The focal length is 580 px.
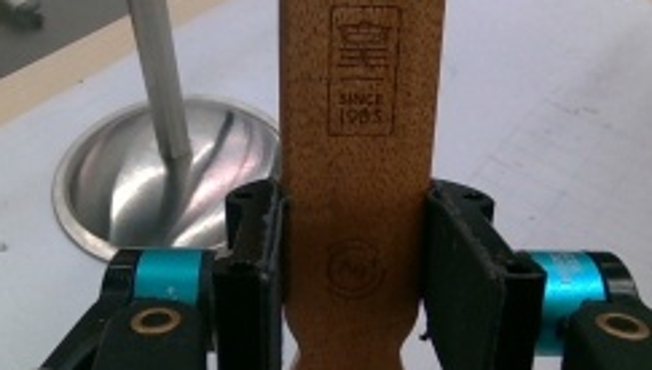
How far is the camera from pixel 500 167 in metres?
0.37

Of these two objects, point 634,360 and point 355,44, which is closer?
point 634,360

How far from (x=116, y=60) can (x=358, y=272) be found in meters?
0.40

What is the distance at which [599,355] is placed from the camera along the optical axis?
0.214 ft

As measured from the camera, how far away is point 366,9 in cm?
8.6

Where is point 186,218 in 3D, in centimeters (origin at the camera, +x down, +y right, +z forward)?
(1.9, -7.9, 32.4)

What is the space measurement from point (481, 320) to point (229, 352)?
33 mm

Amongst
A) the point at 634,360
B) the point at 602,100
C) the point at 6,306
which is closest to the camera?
the point at 634,360

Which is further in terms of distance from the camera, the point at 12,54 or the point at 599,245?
the point at 12,54

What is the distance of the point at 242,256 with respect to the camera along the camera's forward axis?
0.07 m

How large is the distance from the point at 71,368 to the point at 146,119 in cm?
32.8

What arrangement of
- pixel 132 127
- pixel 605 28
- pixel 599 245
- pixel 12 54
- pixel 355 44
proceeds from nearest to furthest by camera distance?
pixel 355 44 < pixel 599 245 < pixel 132 127 < pixel 605 28 < pixel 12 54

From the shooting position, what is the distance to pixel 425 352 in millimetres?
281

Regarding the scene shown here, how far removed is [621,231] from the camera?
0.34m

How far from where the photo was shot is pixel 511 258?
7.5cm

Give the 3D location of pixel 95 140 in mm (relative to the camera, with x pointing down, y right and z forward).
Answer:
(-28, -145, 360)

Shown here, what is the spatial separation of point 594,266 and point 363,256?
33mm

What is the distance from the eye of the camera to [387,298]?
94 mm

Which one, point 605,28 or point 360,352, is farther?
point 605,28

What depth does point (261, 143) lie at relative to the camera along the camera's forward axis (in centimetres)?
37.1

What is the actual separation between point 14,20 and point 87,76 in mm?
1466

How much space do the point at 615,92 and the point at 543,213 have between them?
0.15m

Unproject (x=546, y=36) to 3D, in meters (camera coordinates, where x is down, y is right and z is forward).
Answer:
(-0.121, 0.178, 0.485)
